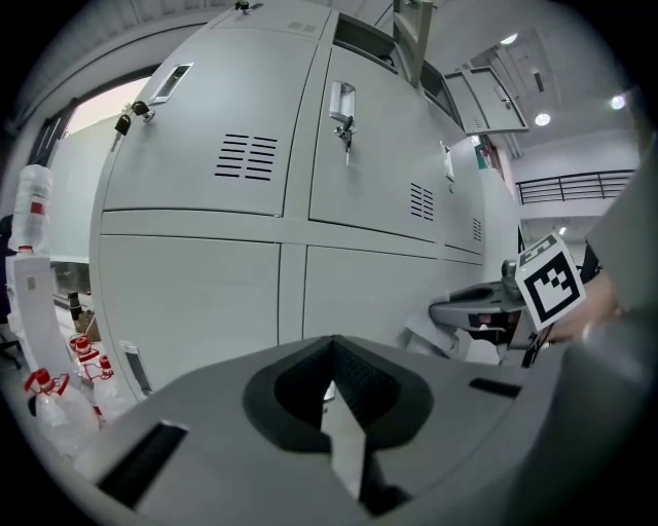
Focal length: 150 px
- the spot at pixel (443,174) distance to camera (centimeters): 28.6
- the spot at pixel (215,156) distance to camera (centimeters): 13.7
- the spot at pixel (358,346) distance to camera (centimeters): 9.0
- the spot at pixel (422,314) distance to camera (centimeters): 21.2
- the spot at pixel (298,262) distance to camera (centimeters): 18.1
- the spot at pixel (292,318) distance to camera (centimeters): 18.2
